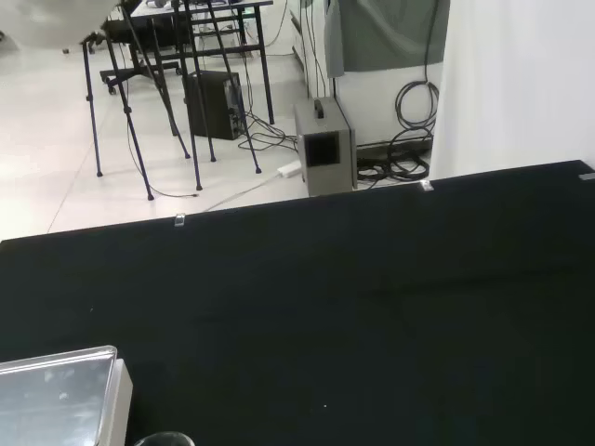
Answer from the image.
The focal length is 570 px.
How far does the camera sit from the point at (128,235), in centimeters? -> 108.2 cm.
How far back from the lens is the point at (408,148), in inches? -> 106.2 in.
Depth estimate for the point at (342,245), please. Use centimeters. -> 98.7 cm.
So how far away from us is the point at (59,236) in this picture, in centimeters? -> 110.0 cm.
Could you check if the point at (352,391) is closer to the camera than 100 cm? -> Yes.
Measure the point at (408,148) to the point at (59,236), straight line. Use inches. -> 75.3 in.
